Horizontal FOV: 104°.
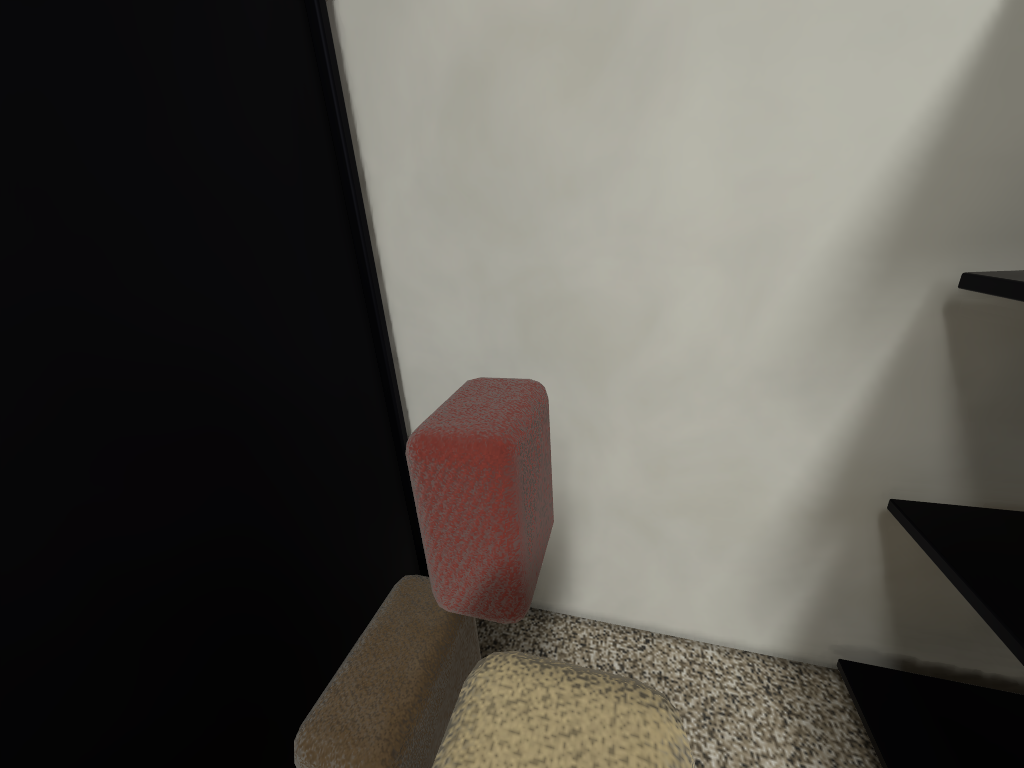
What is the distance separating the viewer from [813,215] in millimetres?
758

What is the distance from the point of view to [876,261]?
75.6cm

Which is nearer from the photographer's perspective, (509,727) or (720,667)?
(509,727)

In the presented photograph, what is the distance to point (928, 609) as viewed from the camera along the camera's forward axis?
97.3cm

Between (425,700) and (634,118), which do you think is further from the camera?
(634,118)

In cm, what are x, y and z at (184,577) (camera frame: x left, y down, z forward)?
(50.5, 29.9, 61.6)

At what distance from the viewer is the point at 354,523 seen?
0.996 m

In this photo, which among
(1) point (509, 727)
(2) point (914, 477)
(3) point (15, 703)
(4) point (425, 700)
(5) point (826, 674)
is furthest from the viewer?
(5) point (826, 674)

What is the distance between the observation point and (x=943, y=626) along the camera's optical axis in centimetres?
97.8

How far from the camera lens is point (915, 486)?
0.880 metres

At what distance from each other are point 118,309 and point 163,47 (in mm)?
380

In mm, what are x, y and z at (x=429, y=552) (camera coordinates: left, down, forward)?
(133, 271, 641)

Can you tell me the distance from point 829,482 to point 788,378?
11.10 inches

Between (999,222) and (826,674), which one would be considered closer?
(999,222)

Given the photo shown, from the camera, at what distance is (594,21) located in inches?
29.32

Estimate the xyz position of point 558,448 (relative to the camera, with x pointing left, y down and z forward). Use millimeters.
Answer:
(-128, 178, 1102)

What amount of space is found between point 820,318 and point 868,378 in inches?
6.54

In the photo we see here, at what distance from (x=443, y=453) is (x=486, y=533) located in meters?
0.138

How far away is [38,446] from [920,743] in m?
1.638

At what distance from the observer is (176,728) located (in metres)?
0.612

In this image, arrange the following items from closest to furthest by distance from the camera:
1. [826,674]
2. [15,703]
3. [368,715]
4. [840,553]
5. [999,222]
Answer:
[15,703]
[368,715]
[999,222]
[840,553]
[826,674]

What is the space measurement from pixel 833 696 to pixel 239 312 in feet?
5.438

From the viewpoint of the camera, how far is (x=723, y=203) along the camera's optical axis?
79.1 cm
